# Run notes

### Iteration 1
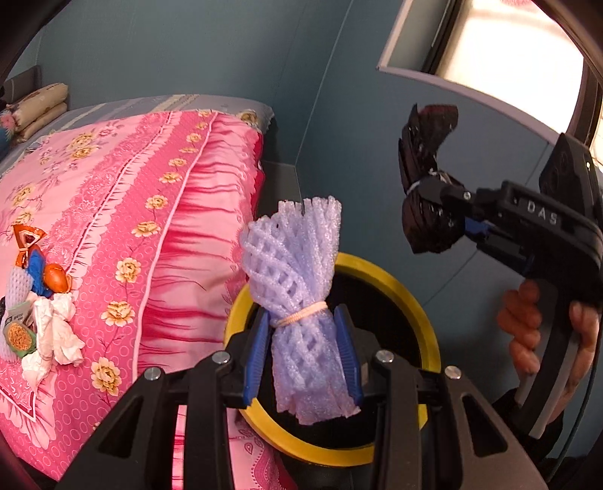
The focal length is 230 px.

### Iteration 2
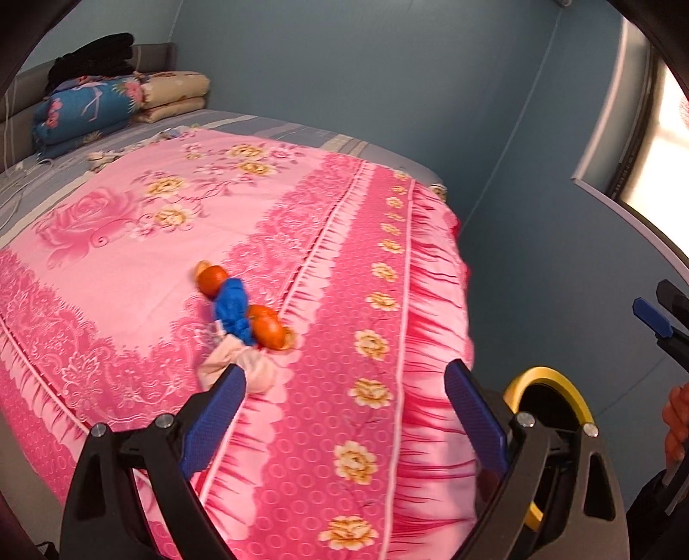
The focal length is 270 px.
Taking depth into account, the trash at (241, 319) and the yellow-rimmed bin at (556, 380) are 49 cm apart.
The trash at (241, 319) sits 29 cm from the camera.
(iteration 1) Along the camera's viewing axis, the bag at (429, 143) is 14 cm out.
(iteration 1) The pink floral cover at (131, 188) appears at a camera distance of 41 cm.
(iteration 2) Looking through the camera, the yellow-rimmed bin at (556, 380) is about 32 cm away.
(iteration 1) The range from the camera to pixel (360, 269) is 33 cm.
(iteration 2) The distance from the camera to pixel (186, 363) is 26 cm.
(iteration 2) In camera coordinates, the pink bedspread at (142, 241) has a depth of 38 cm.
